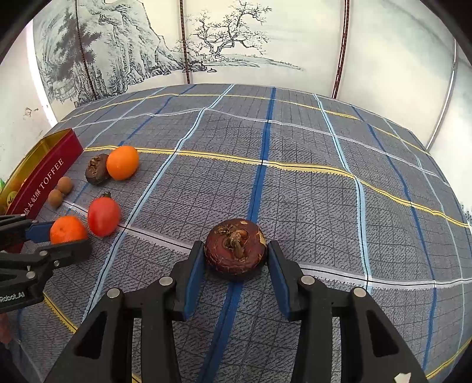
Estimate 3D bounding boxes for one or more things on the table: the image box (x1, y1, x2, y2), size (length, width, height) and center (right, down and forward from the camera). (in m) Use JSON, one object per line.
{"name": "small brown round nut", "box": [205, 218, 266, 280], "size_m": [0.038, 0.036, 0.028], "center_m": [-0.001, 0.038, 0.111]}

